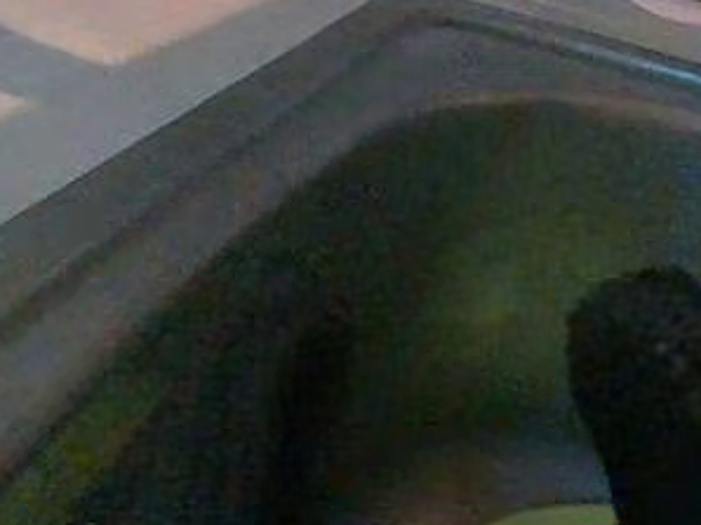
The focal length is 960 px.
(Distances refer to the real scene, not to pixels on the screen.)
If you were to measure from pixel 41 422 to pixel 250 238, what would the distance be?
70 mm

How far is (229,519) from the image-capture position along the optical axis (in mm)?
65

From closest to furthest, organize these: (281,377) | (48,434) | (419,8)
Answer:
(281,377)
(48,434)
(419,8)

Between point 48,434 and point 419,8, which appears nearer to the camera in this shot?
point 48,434

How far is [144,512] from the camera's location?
6.5 centimetres

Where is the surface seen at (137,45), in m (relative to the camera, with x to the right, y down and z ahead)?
(-0.060, -0.062, 0.270)

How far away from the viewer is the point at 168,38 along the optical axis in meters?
0.280

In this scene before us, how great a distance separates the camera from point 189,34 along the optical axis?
287 mm

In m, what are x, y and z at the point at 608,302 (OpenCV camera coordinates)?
(0.027, 0.004, 0.097)

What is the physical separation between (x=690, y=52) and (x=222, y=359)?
320 millimetres

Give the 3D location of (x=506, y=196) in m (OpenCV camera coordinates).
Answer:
(0.051, -0.021, 0.303)

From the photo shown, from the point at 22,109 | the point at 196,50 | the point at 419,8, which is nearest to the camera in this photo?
the point at 22,109

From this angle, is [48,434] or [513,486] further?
[513,486]

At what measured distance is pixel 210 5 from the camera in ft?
1.017

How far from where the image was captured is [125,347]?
163mm

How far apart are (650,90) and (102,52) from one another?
0.178 meters

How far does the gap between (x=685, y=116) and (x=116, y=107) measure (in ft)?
0.608

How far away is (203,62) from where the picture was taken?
10.58 inches

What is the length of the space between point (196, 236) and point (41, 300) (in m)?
0.039

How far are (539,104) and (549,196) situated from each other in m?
0.031

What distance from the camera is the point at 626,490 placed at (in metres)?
0.086

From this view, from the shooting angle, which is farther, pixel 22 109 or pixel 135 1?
pixel 135 1

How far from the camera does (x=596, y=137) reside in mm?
307
